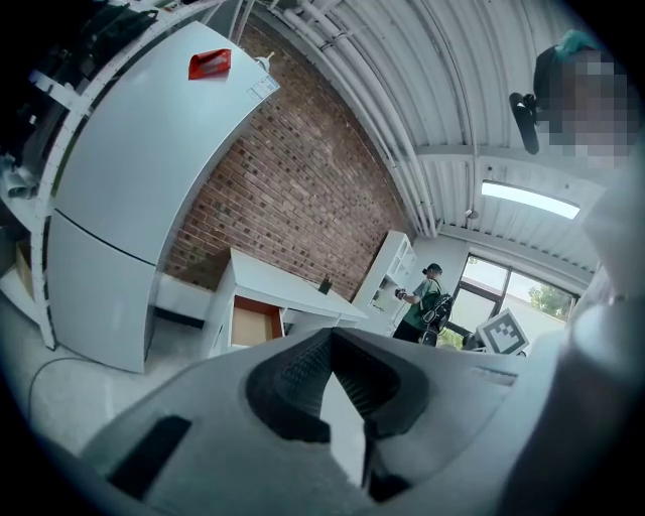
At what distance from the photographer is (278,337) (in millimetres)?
761

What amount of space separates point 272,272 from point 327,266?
0.757 metres

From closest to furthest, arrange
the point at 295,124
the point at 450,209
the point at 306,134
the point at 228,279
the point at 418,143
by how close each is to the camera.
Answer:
the point at 228,279
the point at 295,124
the point at 306,134
the point at 418,143
the point at 450,209

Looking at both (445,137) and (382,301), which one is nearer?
(445,137)

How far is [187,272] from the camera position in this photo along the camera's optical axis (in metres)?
0.893

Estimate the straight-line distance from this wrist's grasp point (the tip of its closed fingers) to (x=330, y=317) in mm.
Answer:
1244

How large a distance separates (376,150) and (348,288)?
1913mm

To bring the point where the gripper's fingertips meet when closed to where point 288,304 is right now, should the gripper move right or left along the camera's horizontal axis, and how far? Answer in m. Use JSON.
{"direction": "left", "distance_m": 0.233}

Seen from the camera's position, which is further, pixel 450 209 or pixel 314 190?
pixel 450 209

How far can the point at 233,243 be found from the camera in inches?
41.76

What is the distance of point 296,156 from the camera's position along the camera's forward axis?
1148 mm

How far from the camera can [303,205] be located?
4.398ft

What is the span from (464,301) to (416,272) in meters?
1.236

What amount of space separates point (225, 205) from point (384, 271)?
6.542 feet

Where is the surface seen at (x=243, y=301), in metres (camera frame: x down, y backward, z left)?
(0.259, -0.766, 0.471)

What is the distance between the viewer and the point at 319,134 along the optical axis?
3.919 ft

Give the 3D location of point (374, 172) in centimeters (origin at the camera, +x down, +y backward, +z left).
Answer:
(-106.6, -178.0, -59.6)

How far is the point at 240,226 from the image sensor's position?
3.472 feet

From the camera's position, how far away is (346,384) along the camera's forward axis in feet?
0.292

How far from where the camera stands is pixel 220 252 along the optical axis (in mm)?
1016

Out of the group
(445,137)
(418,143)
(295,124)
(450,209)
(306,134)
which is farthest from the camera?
(450,209)

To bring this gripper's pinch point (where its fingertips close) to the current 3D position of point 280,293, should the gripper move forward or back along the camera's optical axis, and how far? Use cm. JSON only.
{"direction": "forward", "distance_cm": 68.6}

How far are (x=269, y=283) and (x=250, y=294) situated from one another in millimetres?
164

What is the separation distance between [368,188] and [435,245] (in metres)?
2.263

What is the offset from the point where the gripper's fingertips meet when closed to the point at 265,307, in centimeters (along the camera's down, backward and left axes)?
(26.5, -74.9, 38.6)

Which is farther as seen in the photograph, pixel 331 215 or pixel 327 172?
pixel 331 215

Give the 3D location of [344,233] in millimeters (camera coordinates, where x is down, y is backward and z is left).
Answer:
(-261, -1765, -189)
